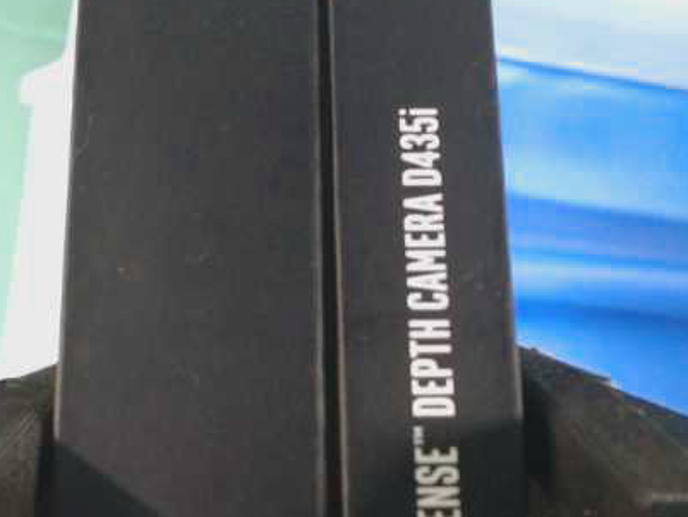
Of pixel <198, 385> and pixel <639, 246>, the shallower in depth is pixel <198, 385>.
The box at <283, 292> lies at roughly 0.134 meters from the camera.
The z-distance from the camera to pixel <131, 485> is 0.124 meters.
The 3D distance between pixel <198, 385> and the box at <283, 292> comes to 0.015 meters.
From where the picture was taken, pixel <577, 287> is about 0.399 meters away.
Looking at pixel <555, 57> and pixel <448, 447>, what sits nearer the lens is pixel <448, 447>.
